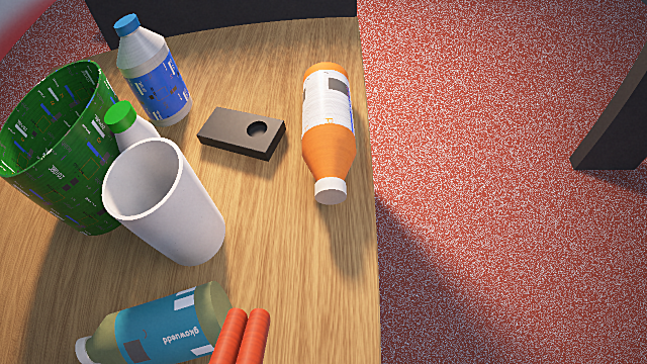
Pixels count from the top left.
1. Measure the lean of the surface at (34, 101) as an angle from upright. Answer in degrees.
1
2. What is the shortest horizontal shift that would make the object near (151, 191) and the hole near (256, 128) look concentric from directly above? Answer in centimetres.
14
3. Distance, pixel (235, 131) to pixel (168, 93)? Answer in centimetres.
11
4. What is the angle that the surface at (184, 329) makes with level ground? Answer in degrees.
20
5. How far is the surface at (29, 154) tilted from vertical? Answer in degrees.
2
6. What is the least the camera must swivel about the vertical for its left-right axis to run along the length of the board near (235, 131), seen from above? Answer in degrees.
20
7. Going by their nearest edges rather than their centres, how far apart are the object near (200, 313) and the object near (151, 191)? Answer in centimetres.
3
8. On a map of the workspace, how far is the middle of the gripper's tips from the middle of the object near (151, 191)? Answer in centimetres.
16
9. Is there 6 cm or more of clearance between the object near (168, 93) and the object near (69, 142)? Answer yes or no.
No
